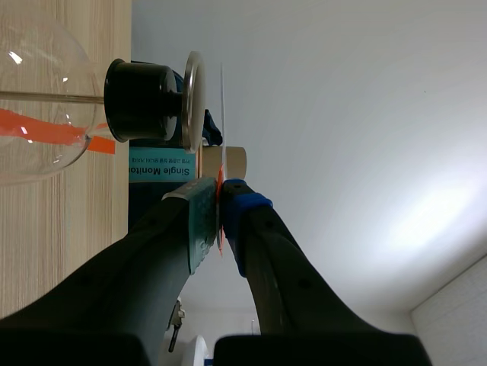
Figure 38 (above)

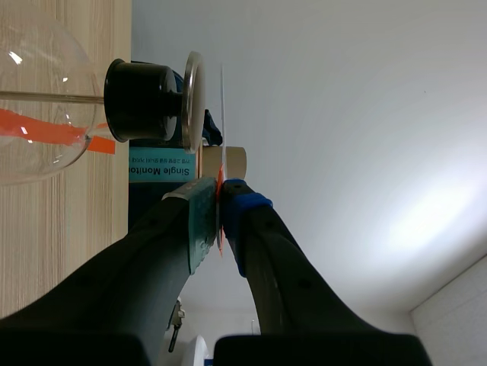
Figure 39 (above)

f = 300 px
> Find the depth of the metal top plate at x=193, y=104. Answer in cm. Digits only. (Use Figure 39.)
12.9
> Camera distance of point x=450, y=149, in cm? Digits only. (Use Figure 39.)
111.8
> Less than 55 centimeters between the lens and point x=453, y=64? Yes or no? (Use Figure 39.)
No
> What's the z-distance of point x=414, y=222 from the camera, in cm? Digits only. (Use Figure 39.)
147.2
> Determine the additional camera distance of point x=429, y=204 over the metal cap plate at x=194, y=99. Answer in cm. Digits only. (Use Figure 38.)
123.0
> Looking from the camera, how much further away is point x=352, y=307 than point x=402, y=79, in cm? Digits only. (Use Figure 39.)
140.9
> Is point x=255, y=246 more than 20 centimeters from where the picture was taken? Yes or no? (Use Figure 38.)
No
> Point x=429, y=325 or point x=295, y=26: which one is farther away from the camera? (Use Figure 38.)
point x=429, y=325
